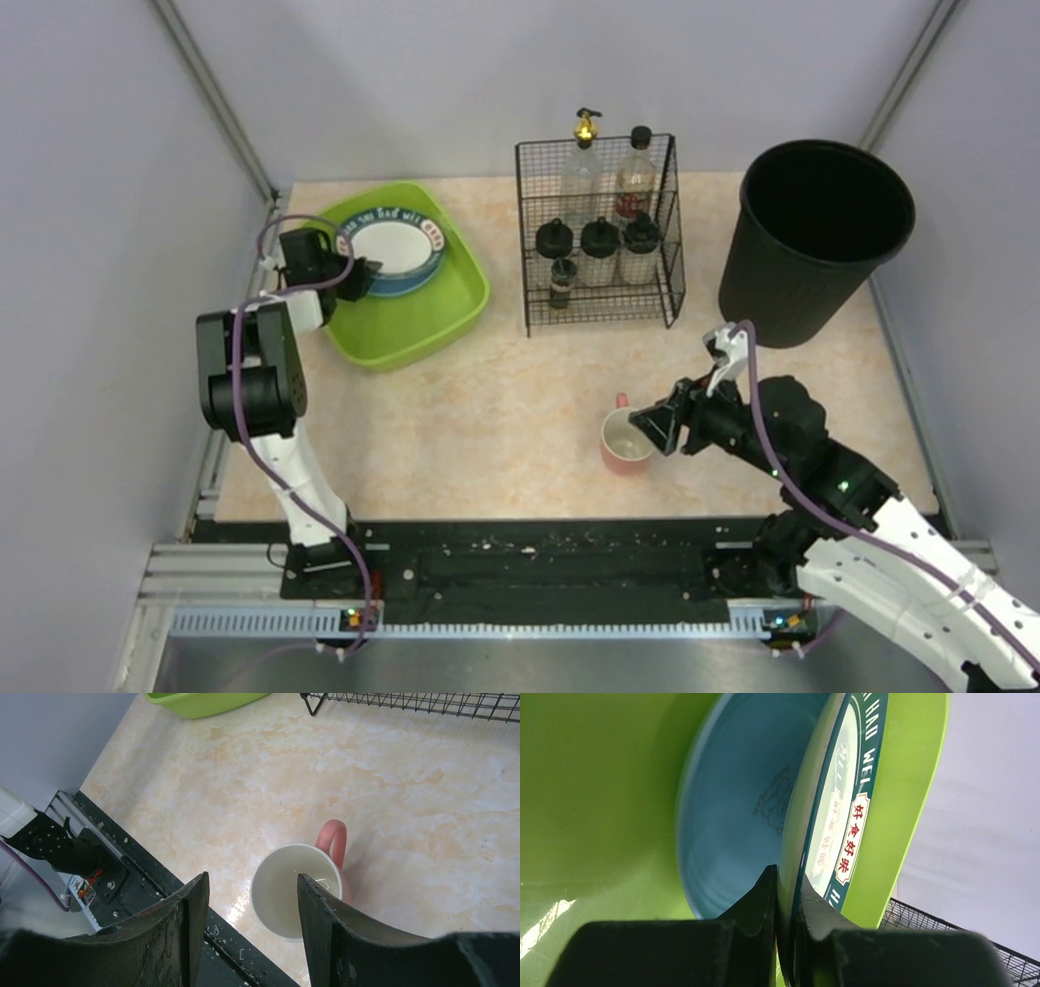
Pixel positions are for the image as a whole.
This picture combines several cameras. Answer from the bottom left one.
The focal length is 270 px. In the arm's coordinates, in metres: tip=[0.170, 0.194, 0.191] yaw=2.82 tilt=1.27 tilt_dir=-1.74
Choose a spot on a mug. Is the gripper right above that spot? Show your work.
Mug: pixel (288, 883)
Where the gripper would land: (326, 911)
Offset right in the image ~ -0.023 m
Offset up in the image ~ 0.022 m
Image right, in the arm's axes = (cos(yaw), sin(yaw)) = (cos(2.82), sin(2.82)) = (-0.949, 0.316)
Image up, in the arm's axes = (-sin(yaw), cos(yaw)) = (-0.316, -0.949)
Move = offset right * image right + offset up * image up = -0.023 * (-0.949, 0.316) + 0.022 * (-0.316, -0.949) = (0.015, -0.028) m
Target = tip + move = (0.170, 0.194) + (0.015, -0.028) = (0.185, 0.166) m
Distance to move = sqrt(0.015**2 + (-0.028)**2) = 0.032 m
Lined up (within 0.02 m)? 0.032 >= 0.02, so no
